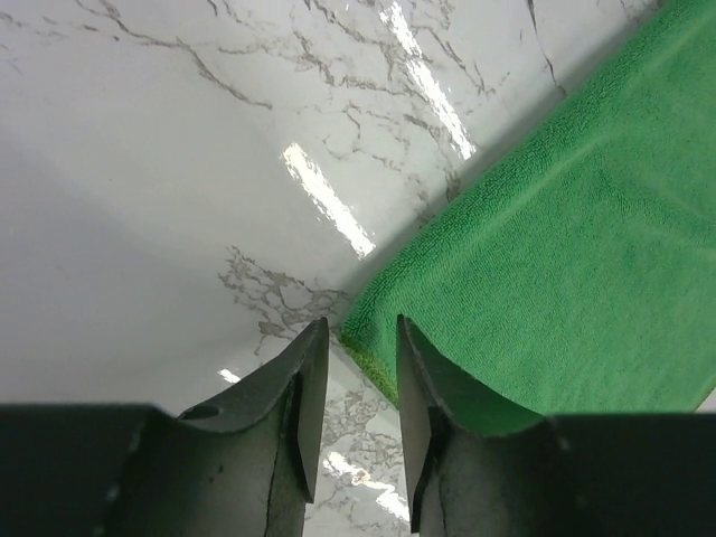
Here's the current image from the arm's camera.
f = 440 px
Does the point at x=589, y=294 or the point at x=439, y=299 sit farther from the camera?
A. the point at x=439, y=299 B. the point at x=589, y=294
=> B.
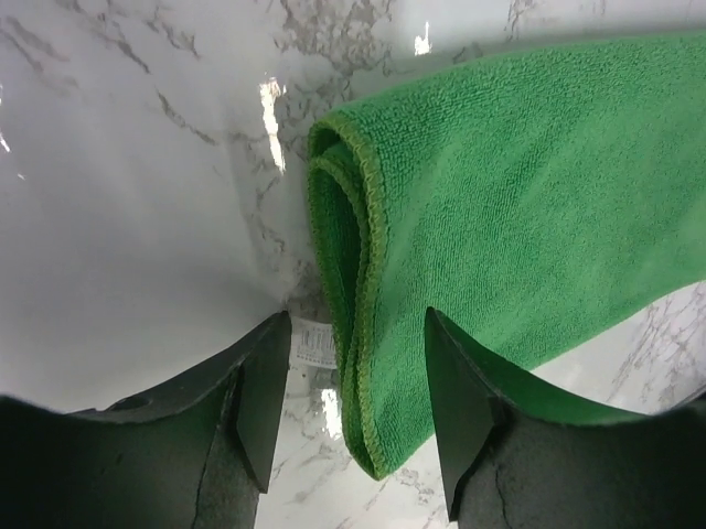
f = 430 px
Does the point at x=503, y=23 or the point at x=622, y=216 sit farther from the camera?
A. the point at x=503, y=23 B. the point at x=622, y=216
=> B.
